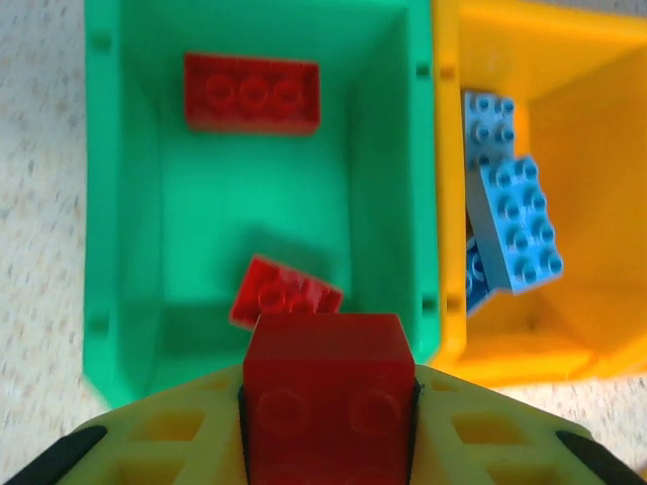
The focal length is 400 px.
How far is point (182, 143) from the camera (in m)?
0.20
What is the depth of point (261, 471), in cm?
7.6
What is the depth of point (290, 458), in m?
0.08
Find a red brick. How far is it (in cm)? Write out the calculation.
Pixel: (327, 389)
Edges: (242, 399), (417, 399)
Apparent size = 417 - 242 = 175 px
Real size ≈ 3.4 cm
Distance = focal length * real size / apparent size = 400 * 3.4 / 175 = 7.8 cm
